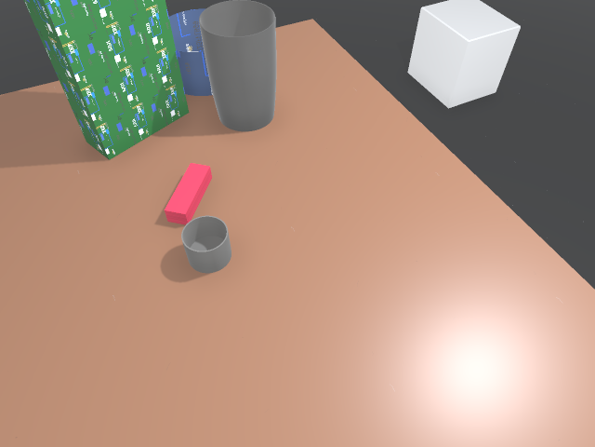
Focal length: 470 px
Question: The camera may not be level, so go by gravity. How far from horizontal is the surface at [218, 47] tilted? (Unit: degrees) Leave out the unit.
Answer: 90

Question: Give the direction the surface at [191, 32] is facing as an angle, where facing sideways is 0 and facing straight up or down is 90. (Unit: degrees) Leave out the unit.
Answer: 0

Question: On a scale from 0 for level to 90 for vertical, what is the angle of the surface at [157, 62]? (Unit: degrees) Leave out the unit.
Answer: 90

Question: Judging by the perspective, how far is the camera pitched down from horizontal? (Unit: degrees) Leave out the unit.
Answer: 50

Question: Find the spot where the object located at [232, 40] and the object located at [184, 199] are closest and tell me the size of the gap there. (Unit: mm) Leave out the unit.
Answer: 96

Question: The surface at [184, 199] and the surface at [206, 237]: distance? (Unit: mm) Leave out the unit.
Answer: 56

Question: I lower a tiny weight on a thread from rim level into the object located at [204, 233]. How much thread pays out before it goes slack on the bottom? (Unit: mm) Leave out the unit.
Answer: 34

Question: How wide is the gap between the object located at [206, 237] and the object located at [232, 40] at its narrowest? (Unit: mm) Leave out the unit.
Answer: 191

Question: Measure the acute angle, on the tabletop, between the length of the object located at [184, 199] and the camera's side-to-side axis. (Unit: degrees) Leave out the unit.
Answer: 77

